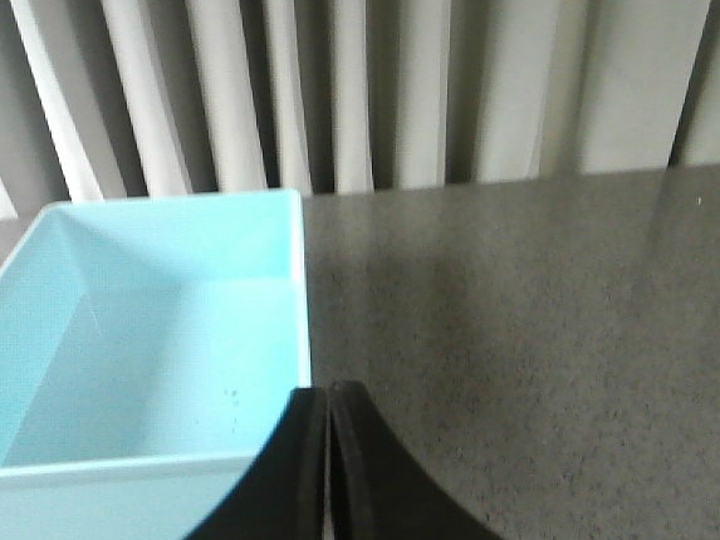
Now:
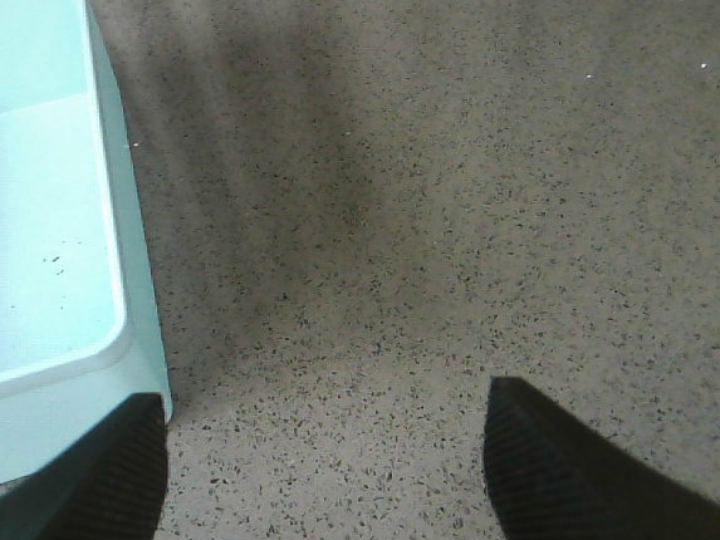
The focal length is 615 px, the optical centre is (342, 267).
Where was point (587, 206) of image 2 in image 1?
[685, 440]
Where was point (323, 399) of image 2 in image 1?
out of view
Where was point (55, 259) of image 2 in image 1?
[234, 392]
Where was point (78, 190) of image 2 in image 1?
[259, 345]
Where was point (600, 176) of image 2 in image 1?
[697, 416]
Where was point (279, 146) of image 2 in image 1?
[418, 341]
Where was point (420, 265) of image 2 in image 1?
[529, 458]
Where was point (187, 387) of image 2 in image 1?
hidden
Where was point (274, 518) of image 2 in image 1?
out of view
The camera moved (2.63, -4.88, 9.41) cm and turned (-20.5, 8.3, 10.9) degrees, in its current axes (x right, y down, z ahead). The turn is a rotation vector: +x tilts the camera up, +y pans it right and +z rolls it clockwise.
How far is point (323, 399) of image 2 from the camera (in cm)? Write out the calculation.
Match in image 1: out of view, so can't triangulate
Depth by eye ~ 32.8 cm
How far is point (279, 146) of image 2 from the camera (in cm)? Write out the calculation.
Match in image 1: (418, 341)
Lens distortion: small
With the camera's turn undone = (418, 341) rotated by (20.5, -8.3, -10.9) degrees = (320, 111)
Disparity in x = 320 - 279 = 41 px
Pixels from centre = 320 - 342 = -22 px
Depth = (focal length * move right - pixels from centre * move ahead) / disparity = (615 * 2.63 - (-22) * 9.41) / 41 = (1617.45 - (-207.02)) / 41 = 1824.47 / 41 = 44.5 cm
